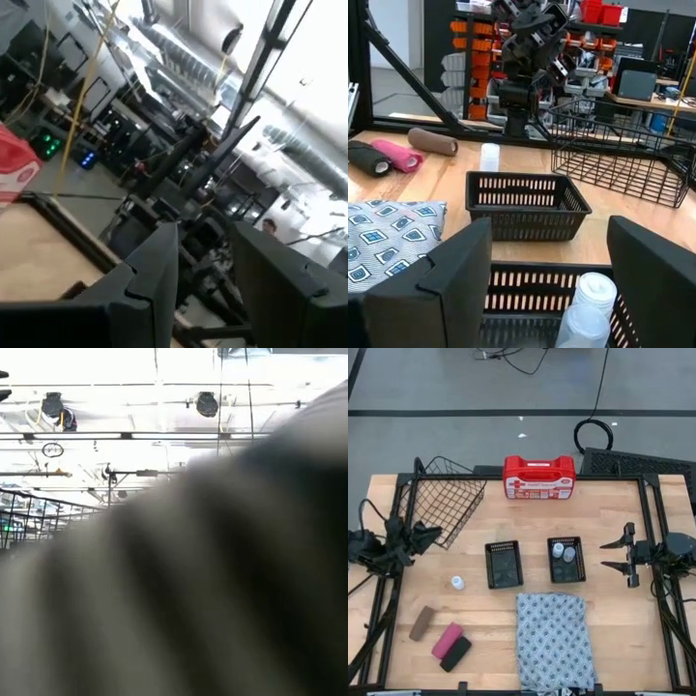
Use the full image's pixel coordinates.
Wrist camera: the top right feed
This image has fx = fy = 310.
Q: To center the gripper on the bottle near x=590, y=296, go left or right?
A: right
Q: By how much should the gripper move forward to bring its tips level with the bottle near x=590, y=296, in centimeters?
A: roughly 10.0 cm
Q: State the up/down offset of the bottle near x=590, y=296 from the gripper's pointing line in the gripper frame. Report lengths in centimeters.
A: 11.5 cm down
